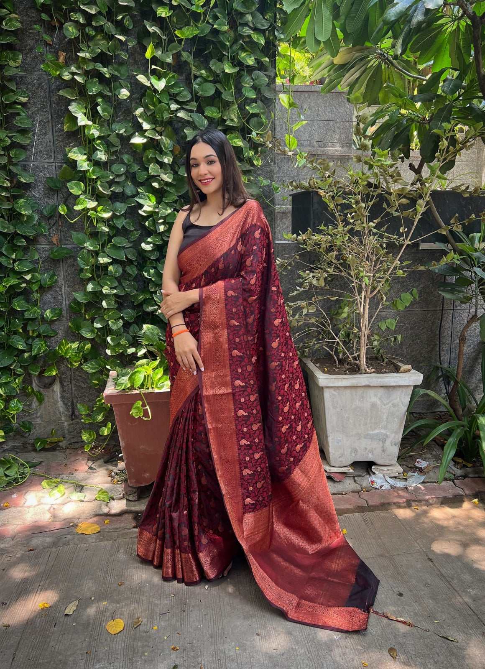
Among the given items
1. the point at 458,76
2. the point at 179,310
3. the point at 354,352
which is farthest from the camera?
the point at 354,352

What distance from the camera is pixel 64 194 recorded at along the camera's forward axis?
8.93 feet

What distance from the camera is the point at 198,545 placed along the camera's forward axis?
1.91 m

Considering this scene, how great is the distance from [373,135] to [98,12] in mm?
1535

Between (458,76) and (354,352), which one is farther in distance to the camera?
(354,352)

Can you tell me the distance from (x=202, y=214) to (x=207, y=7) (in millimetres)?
1264

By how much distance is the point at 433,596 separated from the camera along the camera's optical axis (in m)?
1.82

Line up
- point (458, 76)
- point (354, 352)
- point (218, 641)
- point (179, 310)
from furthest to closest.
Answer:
point (354, 352) → point (458, 76) → point (179, 310) → point (218, 641)

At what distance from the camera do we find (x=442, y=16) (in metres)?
2.18

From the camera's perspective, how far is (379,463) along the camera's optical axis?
8.70 feet

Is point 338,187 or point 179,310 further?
point 338,187

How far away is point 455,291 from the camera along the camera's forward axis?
2.70 m

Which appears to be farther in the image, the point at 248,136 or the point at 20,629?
the point at 248,136

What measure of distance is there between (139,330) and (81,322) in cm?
32

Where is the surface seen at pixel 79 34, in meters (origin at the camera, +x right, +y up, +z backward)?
(-0.81, 1.50, -2.48)

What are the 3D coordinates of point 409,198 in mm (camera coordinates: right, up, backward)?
(925, 756, -2771)

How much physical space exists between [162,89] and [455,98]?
1463 millimetres

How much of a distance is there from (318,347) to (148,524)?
1.36 m

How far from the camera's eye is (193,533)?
1933 millimetres

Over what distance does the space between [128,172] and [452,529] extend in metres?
2.38

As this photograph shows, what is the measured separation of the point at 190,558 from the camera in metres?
1.89

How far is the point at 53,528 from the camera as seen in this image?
2.26 metres

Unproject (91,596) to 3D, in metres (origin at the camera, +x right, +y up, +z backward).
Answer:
(-0.55, -0.96, -1.83)
